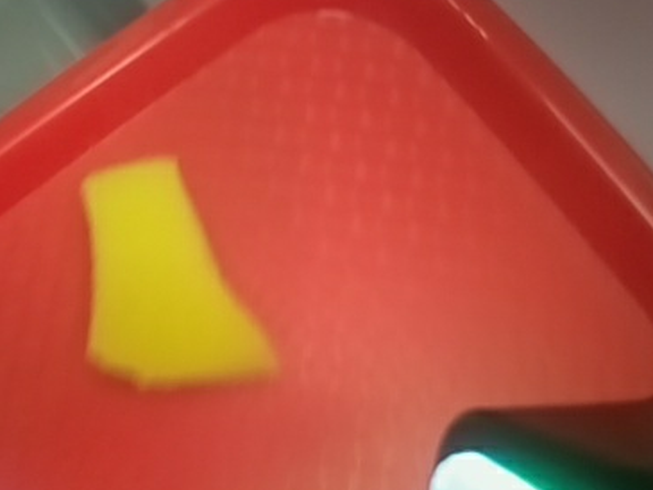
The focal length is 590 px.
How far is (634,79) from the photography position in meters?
0.17

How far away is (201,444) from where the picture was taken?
14.9cm

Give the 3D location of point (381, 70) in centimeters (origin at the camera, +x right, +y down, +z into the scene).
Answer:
(1.6, -5.1, 18.2)

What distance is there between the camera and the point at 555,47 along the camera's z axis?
175 mm

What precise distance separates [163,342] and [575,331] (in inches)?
4.35

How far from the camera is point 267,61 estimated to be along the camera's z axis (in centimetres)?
17.9

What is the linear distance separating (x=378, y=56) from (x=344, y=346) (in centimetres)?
8.6

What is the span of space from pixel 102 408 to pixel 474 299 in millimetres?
105

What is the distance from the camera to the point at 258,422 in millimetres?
152

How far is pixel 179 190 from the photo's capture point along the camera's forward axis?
0.464 feet

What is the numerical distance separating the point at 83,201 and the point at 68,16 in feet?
0.30

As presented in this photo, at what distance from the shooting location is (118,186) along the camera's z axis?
14.0cm

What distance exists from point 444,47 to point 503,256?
0.06 m

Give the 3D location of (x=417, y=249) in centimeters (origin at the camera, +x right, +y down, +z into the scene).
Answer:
(2.5, 0.1, 17.0)

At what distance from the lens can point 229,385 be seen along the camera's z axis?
15.3cm

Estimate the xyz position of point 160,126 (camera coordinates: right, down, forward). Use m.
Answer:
(-0.048, -0.035, 0.169)

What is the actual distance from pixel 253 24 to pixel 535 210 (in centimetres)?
9.7

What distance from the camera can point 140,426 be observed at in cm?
14.8
